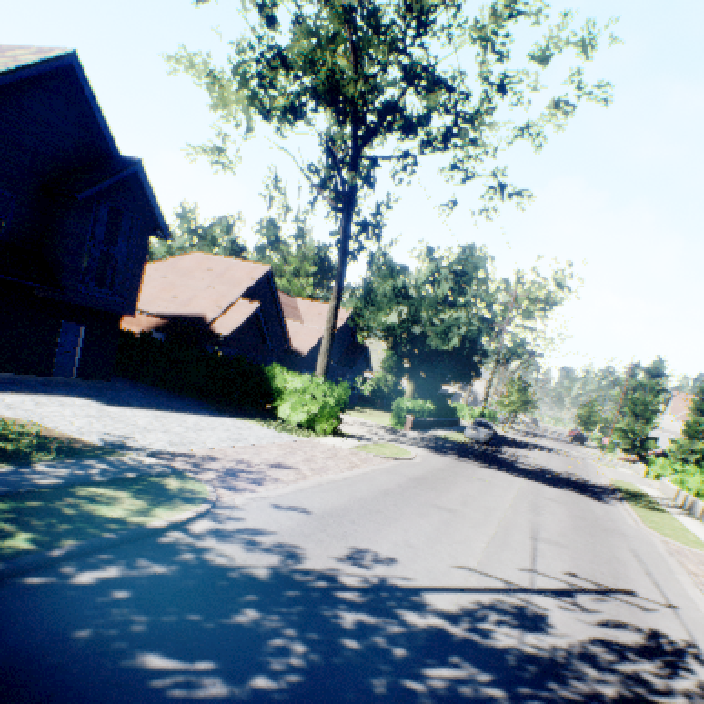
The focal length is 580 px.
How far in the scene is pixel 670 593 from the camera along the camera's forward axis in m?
12.0

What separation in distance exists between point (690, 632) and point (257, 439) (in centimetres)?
1369

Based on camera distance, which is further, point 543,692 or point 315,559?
point 315,559

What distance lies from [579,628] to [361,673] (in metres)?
4.59

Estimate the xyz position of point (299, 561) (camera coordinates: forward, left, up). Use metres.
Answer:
(8.75, 0.83, -3.30)

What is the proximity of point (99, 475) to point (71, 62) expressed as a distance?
16.9 m

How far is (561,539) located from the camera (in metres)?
15.1

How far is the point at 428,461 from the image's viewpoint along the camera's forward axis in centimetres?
2471

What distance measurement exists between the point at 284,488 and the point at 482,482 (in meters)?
11.2

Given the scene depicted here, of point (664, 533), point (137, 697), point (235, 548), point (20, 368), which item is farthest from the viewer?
point (20, 368)

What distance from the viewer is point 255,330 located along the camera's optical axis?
113ft

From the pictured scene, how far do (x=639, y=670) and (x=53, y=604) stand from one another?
7.54 meters

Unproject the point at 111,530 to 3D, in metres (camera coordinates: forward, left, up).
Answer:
(7.93, 3.41, -2.54)

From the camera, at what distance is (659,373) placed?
2566 inches

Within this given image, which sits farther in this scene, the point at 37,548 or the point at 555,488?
the point at 555,488

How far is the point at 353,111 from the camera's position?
77.9ft

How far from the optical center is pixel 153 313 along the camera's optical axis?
32325mm

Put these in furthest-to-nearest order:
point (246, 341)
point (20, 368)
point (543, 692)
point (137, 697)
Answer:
point (246, 341) → point (20, 368) → point (543, 692) → point (137, 697)

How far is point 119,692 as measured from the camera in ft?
14.9

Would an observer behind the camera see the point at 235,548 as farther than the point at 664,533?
No

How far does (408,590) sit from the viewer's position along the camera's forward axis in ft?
28.1

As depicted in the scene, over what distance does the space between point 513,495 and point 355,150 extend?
48.5ft

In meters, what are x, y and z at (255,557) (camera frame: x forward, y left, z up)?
(8.48, 1.47, -3.14)
